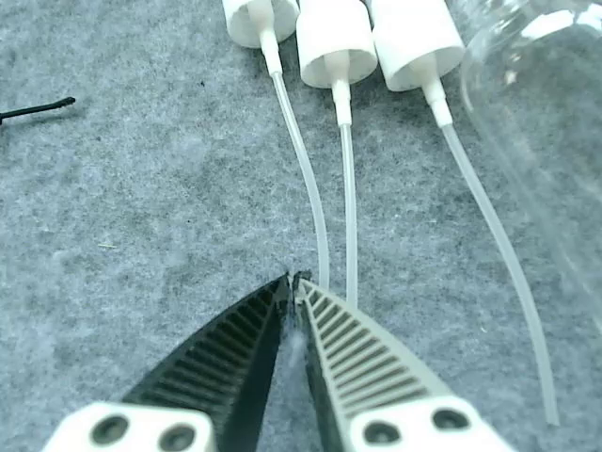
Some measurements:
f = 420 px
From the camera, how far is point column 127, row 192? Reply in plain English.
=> The distance between the lens and point column 127, row 192 is 150 mm.
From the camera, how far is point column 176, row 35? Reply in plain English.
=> The distance between the lens and point column 176, row 35 is 150 mm.
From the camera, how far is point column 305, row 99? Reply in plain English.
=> The distance between the lens and point column 305, row 99 is 140 mm.
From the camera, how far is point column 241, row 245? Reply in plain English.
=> The distance between the lens and point column 241, row 245 is 141 mm.
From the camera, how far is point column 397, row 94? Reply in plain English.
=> The distance between the lens and point column 397, row 94 is 135 mm.
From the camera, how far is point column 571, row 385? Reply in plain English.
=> The distance between the lens and point column 571, row 385 is 121 mm.
